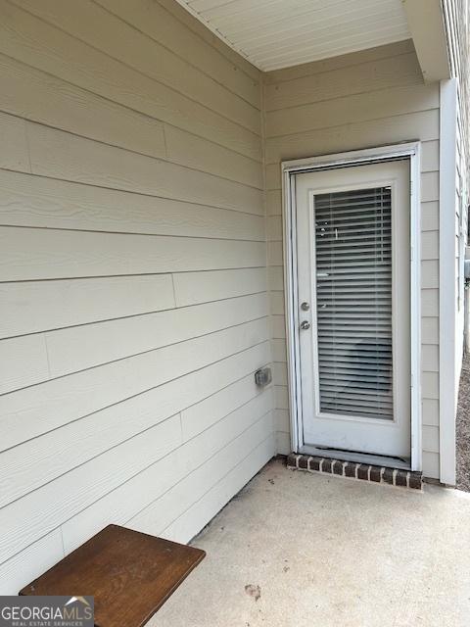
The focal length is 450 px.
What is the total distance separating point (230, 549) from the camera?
2236 mm

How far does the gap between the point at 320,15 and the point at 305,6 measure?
0.13 metres

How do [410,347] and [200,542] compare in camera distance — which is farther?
[410,347]

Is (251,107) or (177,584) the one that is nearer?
(177,584)

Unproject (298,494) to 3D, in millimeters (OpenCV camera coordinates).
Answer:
(385, 1101, 2740)

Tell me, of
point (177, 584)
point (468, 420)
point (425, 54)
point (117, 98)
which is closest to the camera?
point (177, 584)

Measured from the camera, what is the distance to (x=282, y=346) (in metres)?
3.12

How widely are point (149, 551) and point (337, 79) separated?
2.71 metres

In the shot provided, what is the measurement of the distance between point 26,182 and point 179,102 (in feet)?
3.38

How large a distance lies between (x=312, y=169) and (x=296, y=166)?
0.11 meters

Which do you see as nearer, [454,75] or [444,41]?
[444,41]

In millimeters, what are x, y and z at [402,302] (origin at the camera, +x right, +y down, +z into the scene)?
(1042, -70, 2789)

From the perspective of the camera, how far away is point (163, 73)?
2025 millimetres

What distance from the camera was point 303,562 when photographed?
2.12 metres

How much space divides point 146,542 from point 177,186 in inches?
59.1

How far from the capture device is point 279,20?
2291mm

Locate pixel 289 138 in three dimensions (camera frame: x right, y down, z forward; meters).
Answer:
(0.35, -1.14, 2.93)

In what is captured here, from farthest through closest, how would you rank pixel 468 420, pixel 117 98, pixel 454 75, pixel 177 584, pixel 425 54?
pixel 468 420 > pixel 454 75 > pixel 425 54 > pixel 117 98 > pixel 177 584

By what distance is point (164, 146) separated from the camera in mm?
2029

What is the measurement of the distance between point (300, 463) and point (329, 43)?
8.55ft

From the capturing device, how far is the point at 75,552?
1530mm

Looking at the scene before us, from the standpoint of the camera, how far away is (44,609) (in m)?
1.30

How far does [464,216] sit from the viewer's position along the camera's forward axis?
496cm
